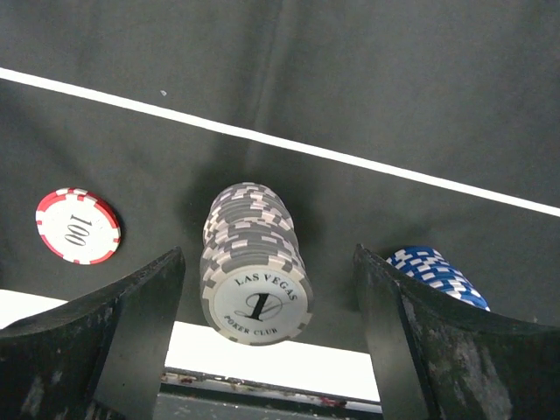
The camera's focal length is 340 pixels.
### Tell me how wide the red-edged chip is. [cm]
4.2 cm.

